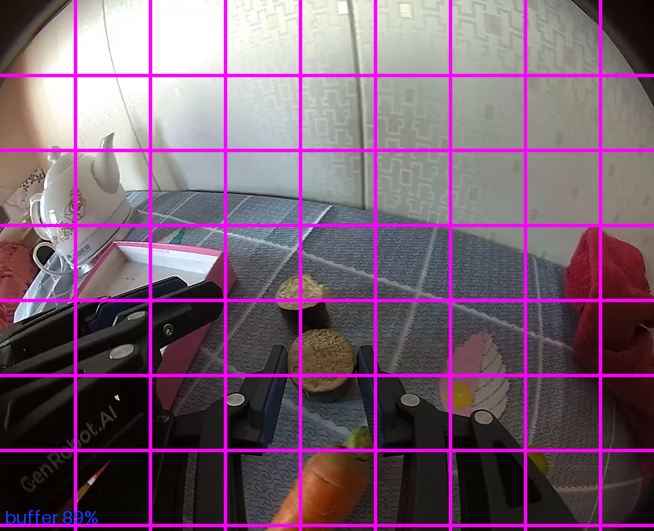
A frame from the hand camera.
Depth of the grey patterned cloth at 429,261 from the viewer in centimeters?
18.3 centimetres

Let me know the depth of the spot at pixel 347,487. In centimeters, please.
7.9 centimetres

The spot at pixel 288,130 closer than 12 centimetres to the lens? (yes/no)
no

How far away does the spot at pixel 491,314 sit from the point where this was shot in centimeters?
14.6 centimetres

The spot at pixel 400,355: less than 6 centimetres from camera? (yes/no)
no

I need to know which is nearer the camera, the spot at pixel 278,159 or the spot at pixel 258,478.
the spot at pixel 258,478

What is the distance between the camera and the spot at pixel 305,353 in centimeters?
11.0 centimetres

